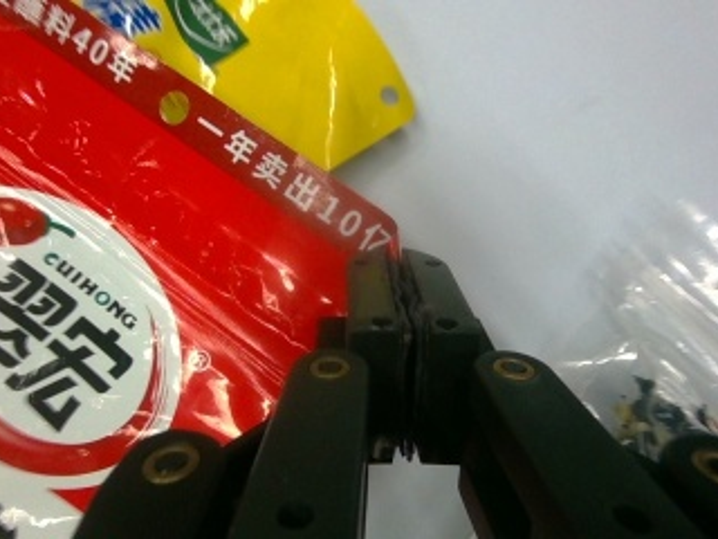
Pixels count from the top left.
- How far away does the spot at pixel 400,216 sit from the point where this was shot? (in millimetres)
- 170 mm
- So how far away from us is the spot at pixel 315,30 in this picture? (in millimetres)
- 170 mm
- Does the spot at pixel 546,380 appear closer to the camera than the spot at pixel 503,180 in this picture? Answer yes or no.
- yes
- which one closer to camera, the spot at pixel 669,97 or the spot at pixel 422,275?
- the spot at pixel 422,275
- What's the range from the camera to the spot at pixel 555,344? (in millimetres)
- 160 mm
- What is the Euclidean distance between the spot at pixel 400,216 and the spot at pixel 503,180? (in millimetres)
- 41 mm
